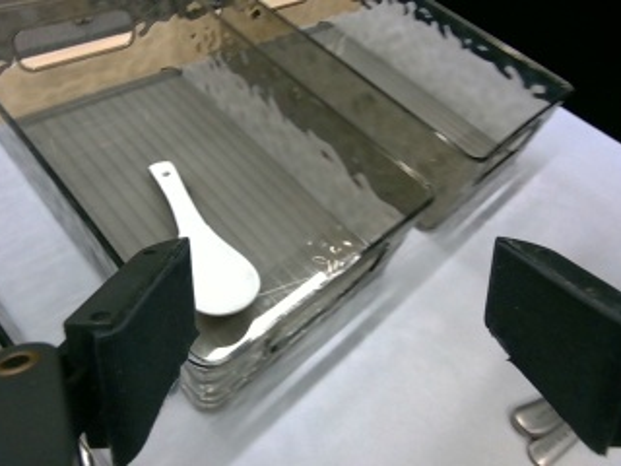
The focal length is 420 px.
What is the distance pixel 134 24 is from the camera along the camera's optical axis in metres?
0.316

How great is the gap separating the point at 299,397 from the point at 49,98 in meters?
0.278

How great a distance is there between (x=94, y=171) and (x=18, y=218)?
0.054m

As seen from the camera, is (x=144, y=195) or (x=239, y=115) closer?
(x=144, y=195)

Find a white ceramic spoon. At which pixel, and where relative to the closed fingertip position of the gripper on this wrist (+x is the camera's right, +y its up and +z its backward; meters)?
(210, 255), offset (-0.068, -0.006, -0.133)

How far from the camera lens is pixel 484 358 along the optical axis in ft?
0.854

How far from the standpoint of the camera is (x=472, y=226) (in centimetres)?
32.6

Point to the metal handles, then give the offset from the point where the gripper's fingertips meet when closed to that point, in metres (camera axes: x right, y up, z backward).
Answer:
(540,430), offset (0.122, -0.105, -0.125)

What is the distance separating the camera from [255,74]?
29.3cm

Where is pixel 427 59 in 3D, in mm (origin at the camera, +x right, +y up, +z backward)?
(113, 167, -404)

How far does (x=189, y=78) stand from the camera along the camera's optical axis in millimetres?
359

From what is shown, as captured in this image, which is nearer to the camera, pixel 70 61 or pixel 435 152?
pixel 435 152

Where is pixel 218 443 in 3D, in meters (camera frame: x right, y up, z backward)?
(-0.045, -0.103, -0.205)

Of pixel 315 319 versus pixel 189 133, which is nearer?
pixel 315 319

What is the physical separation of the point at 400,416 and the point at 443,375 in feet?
0.126

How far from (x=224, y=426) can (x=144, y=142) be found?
207mm

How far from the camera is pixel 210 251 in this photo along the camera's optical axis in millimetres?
248

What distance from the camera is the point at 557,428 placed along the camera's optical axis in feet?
0.791

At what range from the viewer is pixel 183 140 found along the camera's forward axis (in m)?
0.318
